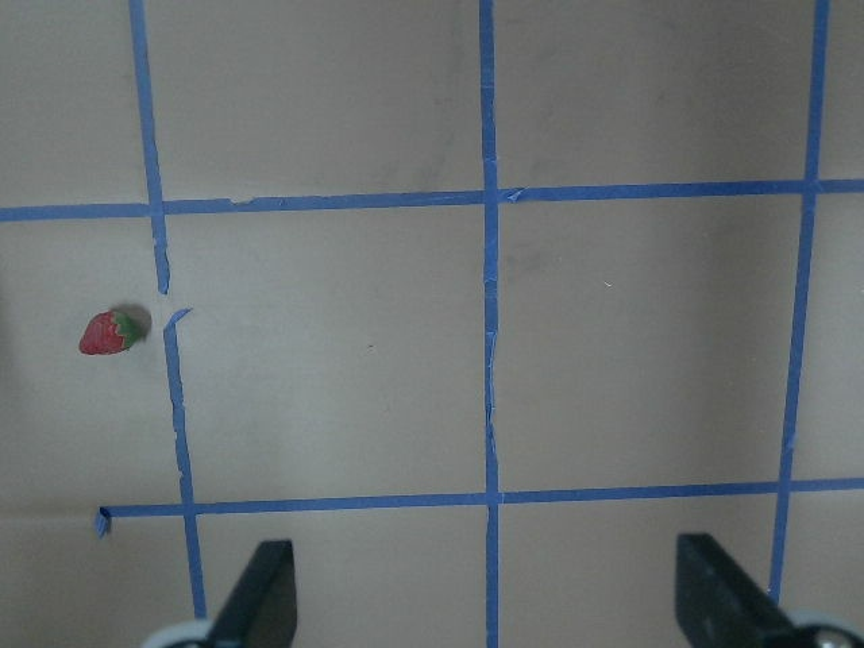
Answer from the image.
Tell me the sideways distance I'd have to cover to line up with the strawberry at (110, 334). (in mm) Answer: 246 millimeters left or so.
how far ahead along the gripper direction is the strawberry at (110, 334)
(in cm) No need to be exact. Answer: Still 29 centimeters.
